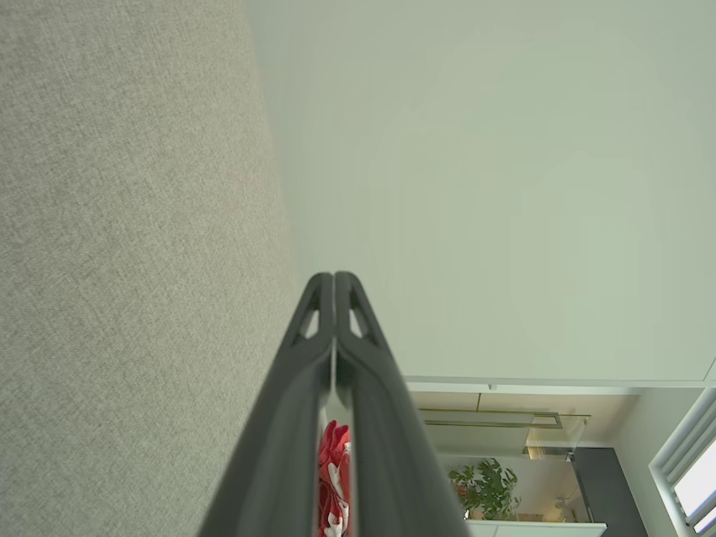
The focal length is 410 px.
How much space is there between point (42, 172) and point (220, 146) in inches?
5.34

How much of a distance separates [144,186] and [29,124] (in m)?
0.057

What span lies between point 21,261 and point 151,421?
0.100 m

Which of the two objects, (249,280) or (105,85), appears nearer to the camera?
(105,85)

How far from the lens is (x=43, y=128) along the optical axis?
128 mm

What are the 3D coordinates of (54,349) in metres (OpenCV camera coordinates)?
(-0.109, 0.029, 0.137)

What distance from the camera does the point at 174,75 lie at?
20.5 centimetres

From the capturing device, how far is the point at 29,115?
12.3 centimetres

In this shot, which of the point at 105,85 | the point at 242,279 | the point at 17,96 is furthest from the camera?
the point at 242,279

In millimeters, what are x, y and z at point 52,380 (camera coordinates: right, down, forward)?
(-110, 41, 137)

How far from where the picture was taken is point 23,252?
124 mm

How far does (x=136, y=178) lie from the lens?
0.566ft

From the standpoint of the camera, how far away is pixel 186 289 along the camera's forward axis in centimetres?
21.0

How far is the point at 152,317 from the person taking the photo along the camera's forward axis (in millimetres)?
185

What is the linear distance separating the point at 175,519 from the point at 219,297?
12.3cm

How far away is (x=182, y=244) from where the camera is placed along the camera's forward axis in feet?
0.681

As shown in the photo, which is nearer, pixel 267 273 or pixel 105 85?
pixel 105 85

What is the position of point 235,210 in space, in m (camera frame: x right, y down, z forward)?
(-0.083, -0.039, 0.271)

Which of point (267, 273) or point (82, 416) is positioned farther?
point (267, 273)

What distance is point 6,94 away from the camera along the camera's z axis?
4.53 inches

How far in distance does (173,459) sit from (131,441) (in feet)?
0.119

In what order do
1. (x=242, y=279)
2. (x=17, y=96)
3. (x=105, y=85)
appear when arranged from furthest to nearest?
(x=242, y=279) → (x=105, y=85) → (x=17, y=96)

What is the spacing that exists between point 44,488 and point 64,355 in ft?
0.161
